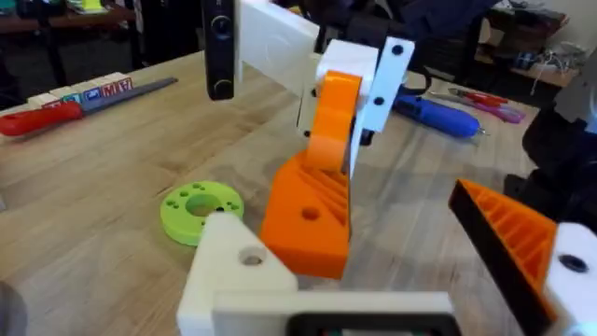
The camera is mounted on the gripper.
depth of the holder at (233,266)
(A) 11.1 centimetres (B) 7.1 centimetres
A
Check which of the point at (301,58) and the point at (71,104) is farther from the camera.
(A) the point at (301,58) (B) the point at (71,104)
B
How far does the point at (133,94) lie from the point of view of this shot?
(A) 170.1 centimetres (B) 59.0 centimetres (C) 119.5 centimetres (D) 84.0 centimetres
B
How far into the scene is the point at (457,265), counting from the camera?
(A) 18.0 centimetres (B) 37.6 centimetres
B
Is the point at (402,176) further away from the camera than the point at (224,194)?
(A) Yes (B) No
A
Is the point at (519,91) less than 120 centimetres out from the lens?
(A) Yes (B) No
B
